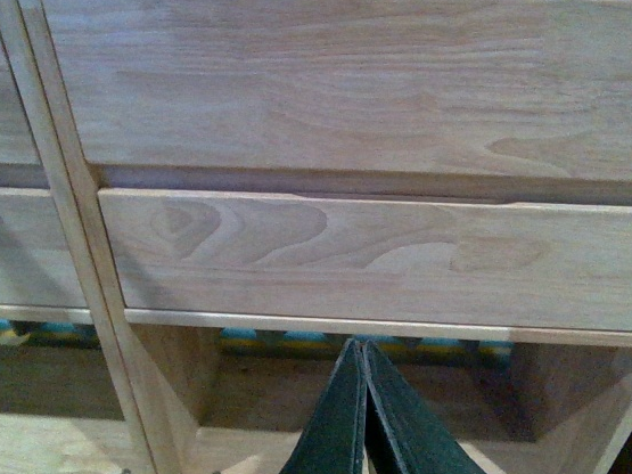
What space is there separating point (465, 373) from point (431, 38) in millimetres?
763

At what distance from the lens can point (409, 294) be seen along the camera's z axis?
1.472ft

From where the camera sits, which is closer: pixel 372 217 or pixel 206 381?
pixel 372 217

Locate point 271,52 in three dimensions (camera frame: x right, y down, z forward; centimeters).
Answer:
(-3.2, -13.4, 33.5)

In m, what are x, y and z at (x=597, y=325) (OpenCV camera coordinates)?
(0.288, 0.090, 0.454)

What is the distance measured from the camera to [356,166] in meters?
0.38

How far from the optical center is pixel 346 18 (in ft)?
1.05

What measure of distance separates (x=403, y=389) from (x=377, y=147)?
30.7cm

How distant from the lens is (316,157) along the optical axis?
14.85 inches

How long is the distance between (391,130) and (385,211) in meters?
0.07

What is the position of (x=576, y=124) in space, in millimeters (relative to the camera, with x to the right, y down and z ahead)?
(200, -86, 347)

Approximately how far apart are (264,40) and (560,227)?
293 millimetres

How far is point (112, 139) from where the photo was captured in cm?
38.3

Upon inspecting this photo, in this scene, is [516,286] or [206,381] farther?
[206,381]

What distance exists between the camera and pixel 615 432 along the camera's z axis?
0.55 meters

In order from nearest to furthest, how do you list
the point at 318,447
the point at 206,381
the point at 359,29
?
the point at 318,447
the point at 359,29
the point at 206,381

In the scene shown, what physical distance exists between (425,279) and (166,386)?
0.41 m

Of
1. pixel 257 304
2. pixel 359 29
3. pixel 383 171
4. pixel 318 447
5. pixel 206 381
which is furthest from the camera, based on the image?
pixel 206 381

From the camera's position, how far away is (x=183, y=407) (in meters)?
0.73

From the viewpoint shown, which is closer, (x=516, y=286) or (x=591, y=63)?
(x=591, y=63)

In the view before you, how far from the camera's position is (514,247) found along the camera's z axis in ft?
1.35

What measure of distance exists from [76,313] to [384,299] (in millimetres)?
336

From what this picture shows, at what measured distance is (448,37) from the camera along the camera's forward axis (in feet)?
1.05
